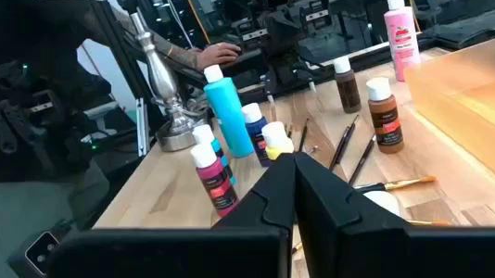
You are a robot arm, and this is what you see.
width across the brown bottle seen at (x=383, y=101): 32 mm
the pink bottle seen at (x=399, y=15) or the yellow bottle seen at (x=279, y=144) farther away: the pink bottle
length of the brown bottle seen at (x=383, y=101): 103 mm
range the yellow bottle seen at (x=279, y=144) to the pink bottle seen at (x=399, y=15): 364 mm
